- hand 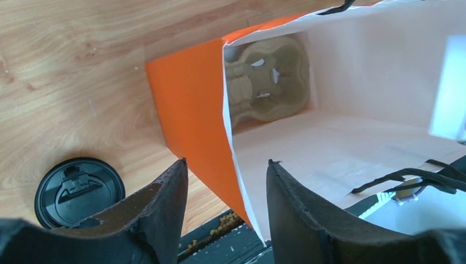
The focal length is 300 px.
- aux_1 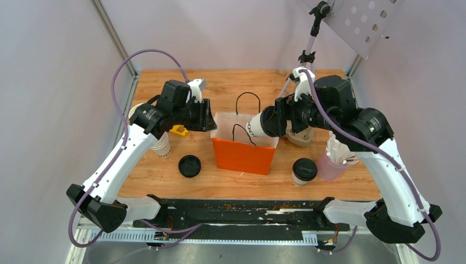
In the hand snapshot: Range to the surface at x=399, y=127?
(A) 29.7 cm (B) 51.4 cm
A
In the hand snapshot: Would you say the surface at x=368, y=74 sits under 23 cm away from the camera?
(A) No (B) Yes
A
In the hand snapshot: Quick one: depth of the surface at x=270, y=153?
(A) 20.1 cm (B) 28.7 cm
B
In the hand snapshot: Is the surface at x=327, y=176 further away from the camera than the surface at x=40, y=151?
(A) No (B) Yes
A
